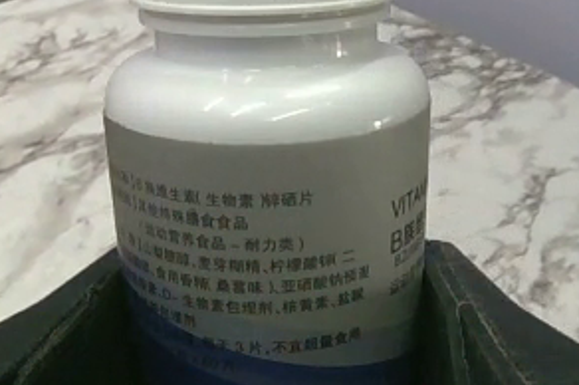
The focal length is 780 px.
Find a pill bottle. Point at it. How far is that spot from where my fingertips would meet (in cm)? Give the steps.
Where the fingertips would meet: at (280, 260), depth ≈ 14.9 cm
Pill bottle: at (266, 215), depth ≈ 10.2 cm
Forward = object depth − fingertip depth = 10.2 − 14.9 = -4.7 cm
Right of the fingertips ≈ 0.0 cm
Down from the fingertips ≈ -1.2 cm
Distance = √(forward² + right² + down²) = √((-4.7)² + 0.0² + (-1.2)²) = 4.9 cm
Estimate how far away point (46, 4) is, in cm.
73.7
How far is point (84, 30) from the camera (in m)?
0.708
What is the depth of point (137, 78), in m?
0.108
